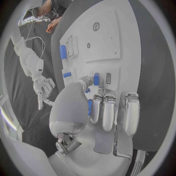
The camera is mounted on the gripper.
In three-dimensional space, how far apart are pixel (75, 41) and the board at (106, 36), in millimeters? roughly 122 millimeters
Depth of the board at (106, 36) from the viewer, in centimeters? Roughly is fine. roughly 9 centimeters
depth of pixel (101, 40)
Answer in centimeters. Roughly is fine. roughly 10 centimeters
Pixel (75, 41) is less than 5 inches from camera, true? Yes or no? no
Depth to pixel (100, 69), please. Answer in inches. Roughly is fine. roughly 5 inches
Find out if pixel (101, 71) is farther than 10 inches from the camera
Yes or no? no
